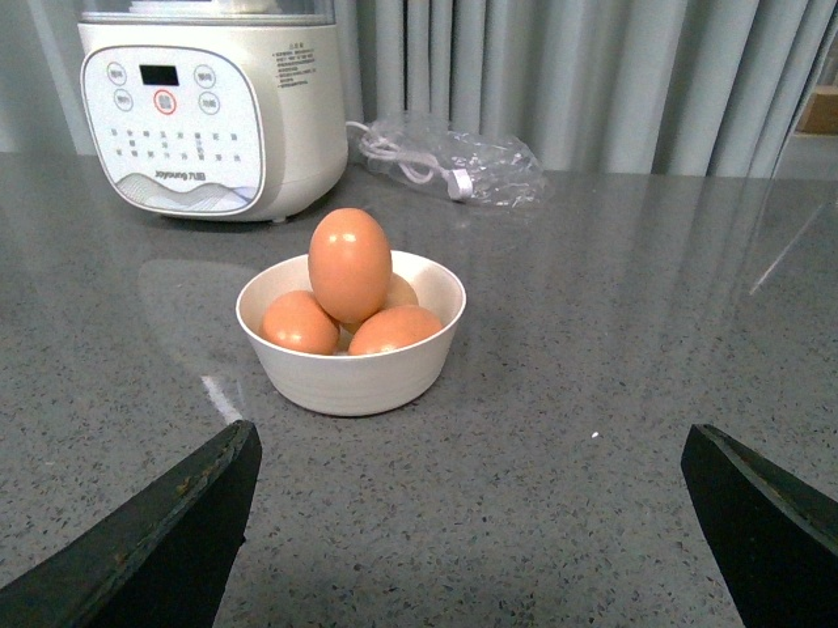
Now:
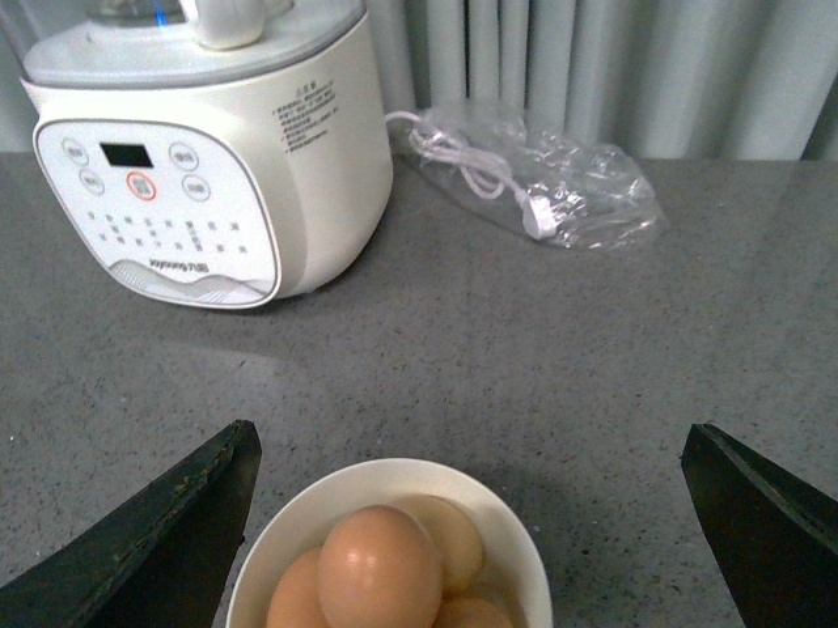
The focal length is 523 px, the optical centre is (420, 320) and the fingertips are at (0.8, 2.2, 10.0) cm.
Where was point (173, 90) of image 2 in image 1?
[204, 27]
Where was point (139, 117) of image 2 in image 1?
[176, 43]
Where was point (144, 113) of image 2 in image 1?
[180, 41]
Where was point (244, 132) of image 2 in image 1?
[252, 63]
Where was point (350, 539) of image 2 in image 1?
[334, 226]
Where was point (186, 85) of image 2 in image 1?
[214, 25]
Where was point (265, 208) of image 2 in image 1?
[260, 122]
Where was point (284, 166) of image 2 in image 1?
[276, 97]
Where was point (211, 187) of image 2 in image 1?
[221, 103]
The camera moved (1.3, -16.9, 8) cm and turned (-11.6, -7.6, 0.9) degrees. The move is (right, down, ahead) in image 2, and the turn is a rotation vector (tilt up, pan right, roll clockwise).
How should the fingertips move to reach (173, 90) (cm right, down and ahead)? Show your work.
Match in image 1: (204, 27)
Lens distortion: small
Without the rotation = (204, 27) rotated by (11.6, 7.6, -0.9) degrees = (251, -109)
Parallax in y = -109 - 90 = -199 px
Pixels from centre = -109 - 320 = -429 px
Depth = (focal length * move down - pixels from centre * move ahead) / parallax = (523 * (-16.9) - (-429) * 8) / (-199) = (-8838.7 - (-3432)) / (-199) = -5406.7 / (-199) = 27.2 cm
Right of the camera ~ -13.0 cm
Down from the camera ~ -12.1 cm
Offset = (right, down, depth) - fingertips = (-13.0, -12.1, 27.2) - (0.8, 2.2, 10.0) = (-13.8, -14.3, 17.2) cm
Between the fingers? no
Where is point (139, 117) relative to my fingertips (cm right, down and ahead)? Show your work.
Match in image 1: (176, 43)
Lens distortion: small
Without the rotation = (176, 43) rotated by (11.6, 7.6, -0.9) degrees = (224, -86)
Parallax in y = -86 - 117 = -203 px
Pixels from centre = -86 - 320 = -406 px
Depth = (focal length * move down - pixels from centre * move ahead) / parallax = (523 * (-16.9) - (-406) * 8) / (-203) = (-8838.7 - (-3248)) / (-203) = -5590.7 / (-203) = 27.5 cm
Right of the camera ~ -14.9 cm
Down from the camera ~ -10.8 cm
Offset = (right, down, depth) - fingertips = (-14.9, -10.8, 27.5) - (0.8, 2.2, 10.0) = (-15.7, -13.0, 17.5) cm
Between the fingers? no
